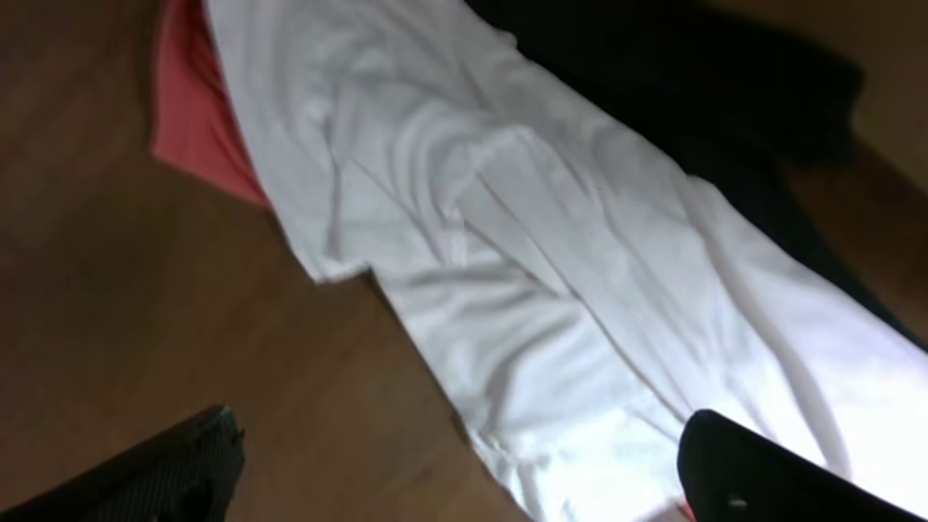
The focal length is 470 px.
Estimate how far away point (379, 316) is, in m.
0.297
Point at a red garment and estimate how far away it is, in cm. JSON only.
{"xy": [197, 144], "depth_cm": 28.4}
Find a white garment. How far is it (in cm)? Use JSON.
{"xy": [606, 311], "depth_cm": 27.5}
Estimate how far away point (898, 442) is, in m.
0.307
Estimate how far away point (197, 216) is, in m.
0.291
